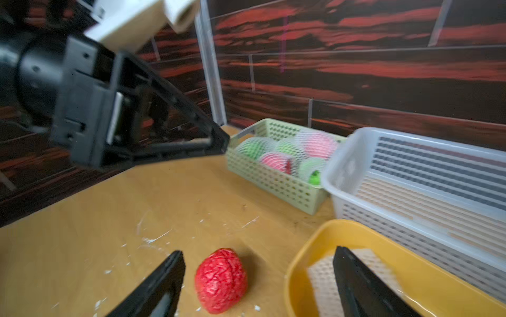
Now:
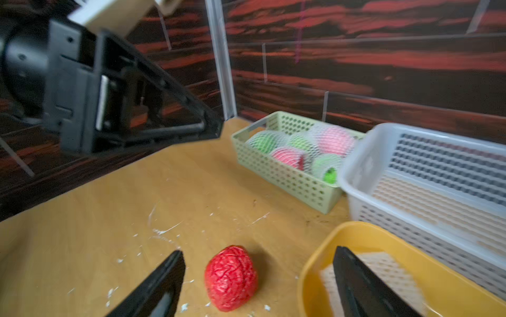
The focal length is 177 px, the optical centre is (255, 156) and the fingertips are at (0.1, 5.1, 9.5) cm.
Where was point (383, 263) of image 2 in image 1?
[365, 259]
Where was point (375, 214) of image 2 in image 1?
[356, 212]
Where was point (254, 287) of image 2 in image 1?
[243, 287]
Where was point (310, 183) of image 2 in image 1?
[297, 186]
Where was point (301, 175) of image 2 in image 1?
[288, 179]
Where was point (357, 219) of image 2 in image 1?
[340, 218]
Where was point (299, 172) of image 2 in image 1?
[286, 176]
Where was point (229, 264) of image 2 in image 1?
[218, 266]
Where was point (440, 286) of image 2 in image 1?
[416, 276]
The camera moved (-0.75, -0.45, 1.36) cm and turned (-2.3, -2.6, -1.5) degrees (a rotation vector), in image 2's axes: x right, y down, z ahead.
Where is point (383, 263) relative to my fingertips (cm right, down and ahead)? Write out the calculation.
Same point in image 1: (365, 259)
Lens distortion: small
Corrected for the turn = (365, 259) rotated by (2.3, 2.6, 1.5) degrees = (371, 255)
Disparity in x = 371 - 383 = -12 px
Pixels from centre = 371 - 255 = 116 px
Depth = (focal length × move right - pixels from centre × move ahead) / disparity = (177 × (-0.75) - 116 × 1.36) / (-12) = (-132.75 - 157.76) / (-12) = -290.51 / (-12) = 24.2 cm
Right of the camera ≈ 17.4 cm
Down from the camera ≈ 13.6 cm
Offset = (right, down, depth) - fingertips = (17.4, 13.6, 24.2) - (0.1, 5.1, 9.5) = (17.3, 8.5, 14.7) cm
Is that point where the fingertips would close? no
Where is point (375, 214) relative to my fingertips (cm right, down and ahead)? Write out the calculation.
Same point in image 1: (356, 212)
Lens distortion: small
Corrected for the turn = (356, 212) rotated by (2.3, 2.6, 1.5) degrees = (364, 208)
Disparity in x = 364 - 375 = -11 px
Pixels from centre = 364 - 255 = 109 px
Depth = (focal length × move right - pixels from centre × move ahead) / disparity = (177 × (-0.75) - 109 × 1.36) / (-11) = (-132.75 - 148.24) / (-11) = -280.99 / (-11) = 25.5 cm
Right of the camera ≈ 17.2 cm
Down from the camera ≈ 7.7 cm
Offset = (right, down, depth) - fingertips = (17.2, 7.7, 25.5) - (0.1, 5.1, 9.5) = (17.1, 2.6, 16.0) cm
Is that point where the fingertips would close? no
